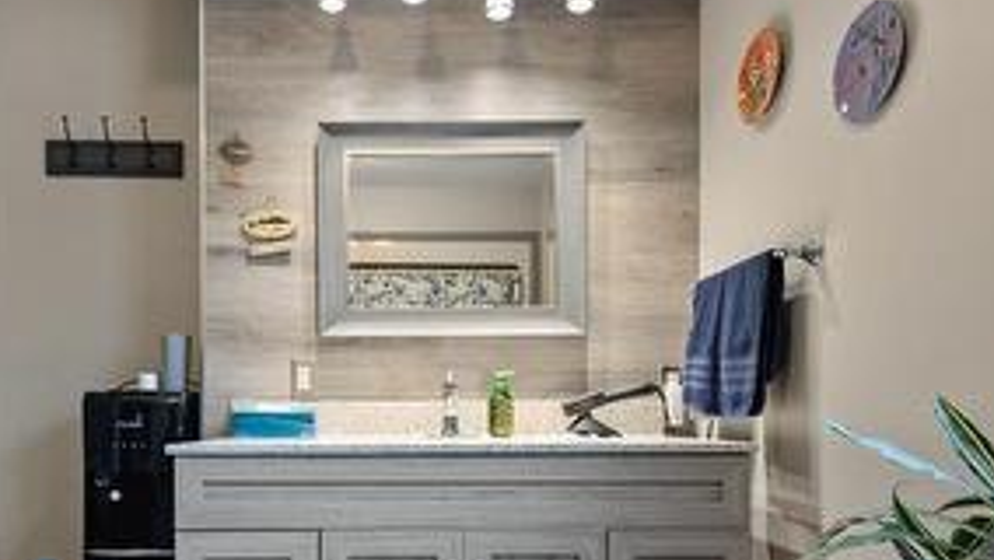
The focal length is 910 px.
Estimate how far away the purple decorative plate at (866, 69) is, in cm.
164.9
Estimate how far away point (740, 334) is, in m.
2.04
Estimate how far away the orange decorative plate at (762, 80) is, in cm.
214.8
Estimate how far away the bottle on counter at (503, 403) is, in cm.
251.6
